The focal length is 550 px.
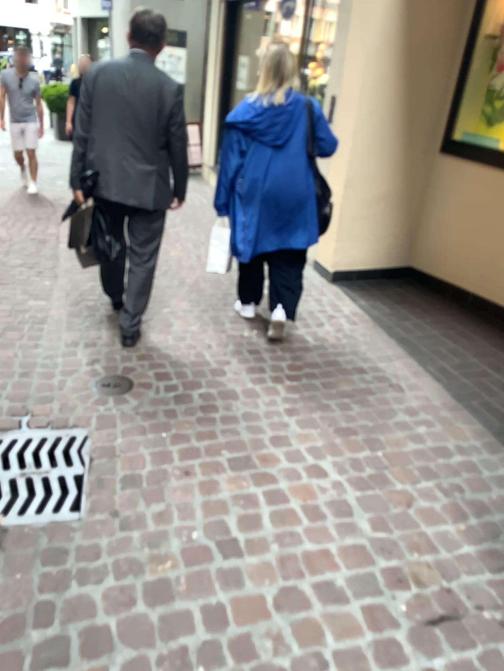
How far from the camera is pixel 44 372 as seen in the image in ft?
8.89

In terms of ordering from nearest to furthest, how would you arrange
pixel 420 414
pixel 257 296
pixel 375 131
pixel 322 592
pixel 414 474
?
pixel 322 592 < pixel 414 474 < pixel 420 414 < pixel 257 296 < pixel 375 131

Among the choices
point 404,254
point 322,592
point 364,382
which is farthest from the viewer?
point 404,254

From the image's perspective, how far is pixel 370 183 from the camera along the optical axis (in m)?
4.17

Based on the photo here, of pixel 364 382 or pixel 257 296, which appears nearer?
pixel 364 382

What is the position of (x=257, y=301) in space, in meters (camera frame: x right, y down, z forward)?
(0.04, -0.17, 3.55)

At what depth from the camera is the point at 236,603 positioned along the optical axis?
1563 mm

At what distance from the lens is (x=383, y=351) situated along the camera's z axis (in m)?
3.20

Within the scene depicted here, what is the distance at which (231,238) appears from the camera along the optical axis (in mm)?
3070

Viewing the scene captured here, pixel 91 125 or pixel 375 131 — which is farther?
pixel 375 131

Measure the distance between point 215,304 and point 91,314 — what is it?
0.81m

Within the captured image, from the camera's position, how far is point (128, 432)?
231 centimetres

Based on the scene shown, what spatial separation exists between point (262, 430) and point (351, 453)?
0.39 meters

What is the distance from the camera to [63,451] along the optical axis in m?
2.18

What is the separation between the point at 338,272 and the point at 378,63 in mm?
1528

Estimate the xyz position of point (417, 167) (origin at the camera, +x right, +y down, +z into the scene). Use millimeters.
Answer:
(1271, -1228, 4227)

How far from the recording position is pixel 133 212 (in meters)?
2.88

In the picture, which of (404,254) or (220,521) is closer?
(220,521)

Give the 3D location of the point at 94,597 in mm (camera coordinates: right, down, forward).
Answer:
(-439, 756, 1550)

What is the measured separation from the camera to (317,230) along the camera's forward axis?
3.10 m

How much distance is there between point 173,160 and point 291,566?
78.8 inches

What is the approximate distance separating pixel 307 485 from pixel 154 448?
2.05 ft

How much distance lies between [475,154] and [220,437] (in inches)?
110
